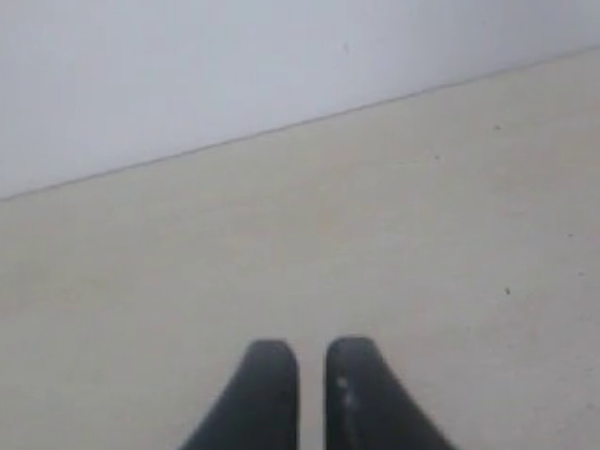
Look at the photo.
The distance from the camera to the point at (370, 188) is 56 centimeters.
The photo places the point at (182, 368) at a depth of 48 centimeters.
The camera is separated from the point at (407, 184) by 56 centimeters.
